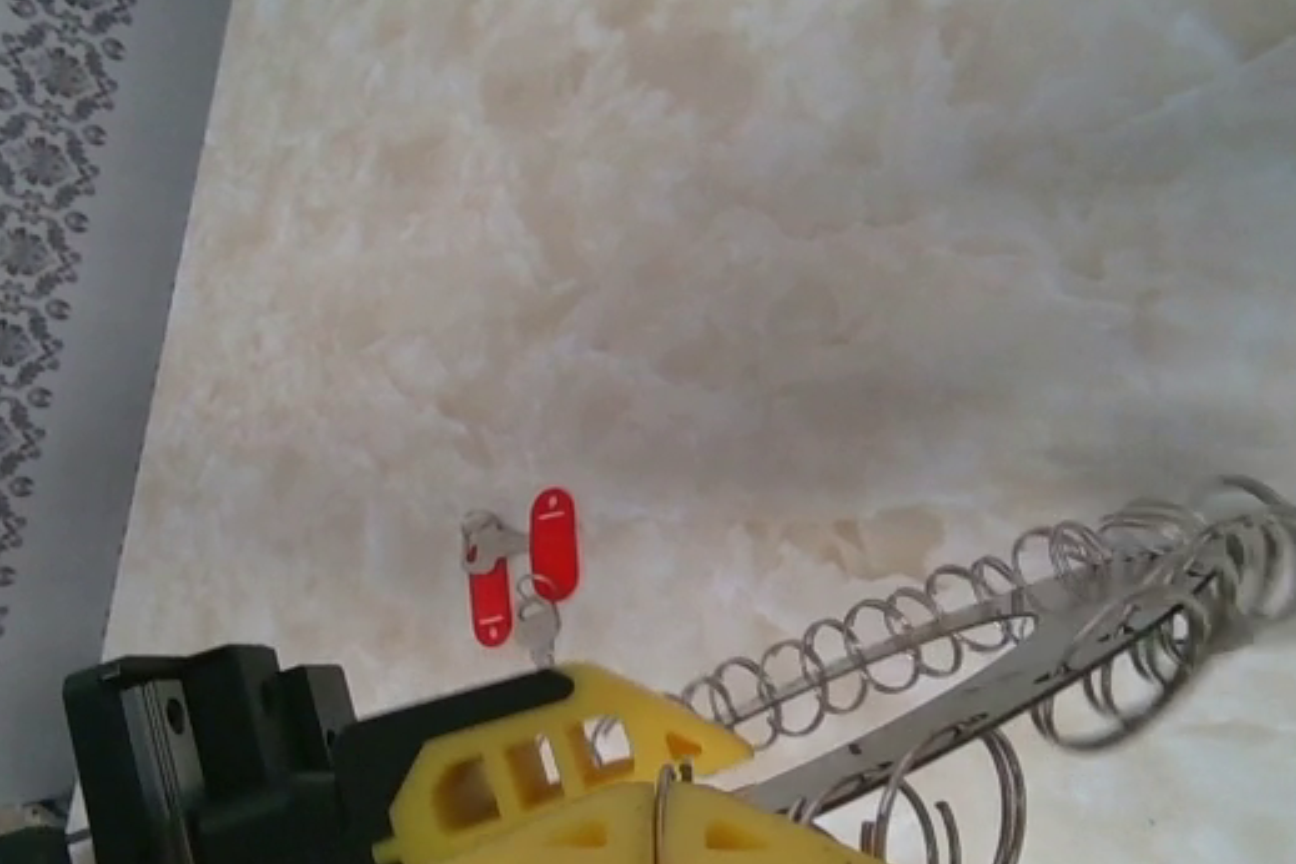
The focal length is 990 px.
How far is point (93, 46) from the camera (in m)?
0.646
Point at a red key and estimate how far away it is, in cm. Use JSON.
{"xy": [558, 565], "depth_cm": 41.9}
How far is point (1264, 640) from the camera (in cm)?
27.0
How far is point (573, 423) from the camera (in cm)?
42.7
